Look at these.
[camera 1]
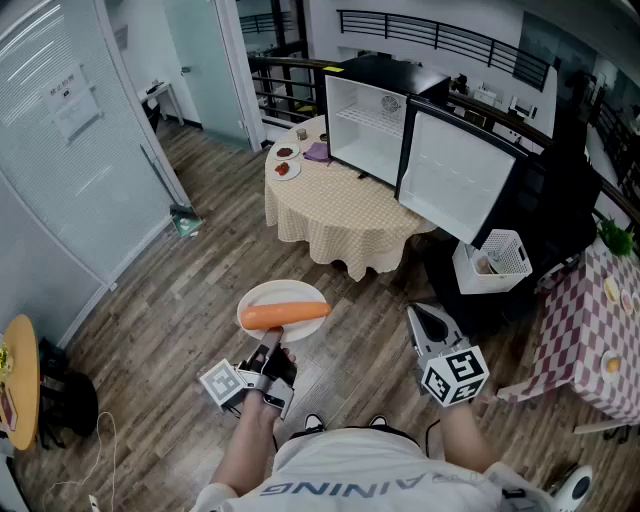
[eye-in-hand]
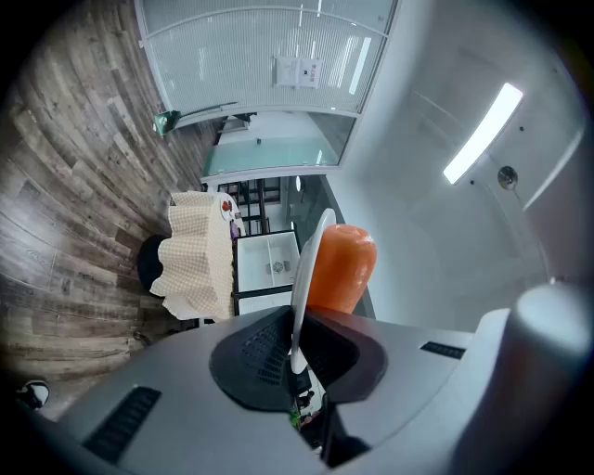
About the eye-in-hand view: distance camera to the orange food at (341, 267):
97 mm
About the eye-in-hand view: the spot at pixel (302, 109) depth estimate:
1236 mm
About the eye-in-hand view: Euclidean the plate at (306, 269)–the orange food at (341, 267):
25 mm
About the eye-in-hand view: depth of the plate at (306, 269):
95 mm
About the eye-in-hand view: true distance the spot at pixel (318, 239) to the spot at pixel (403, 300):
2061 mm
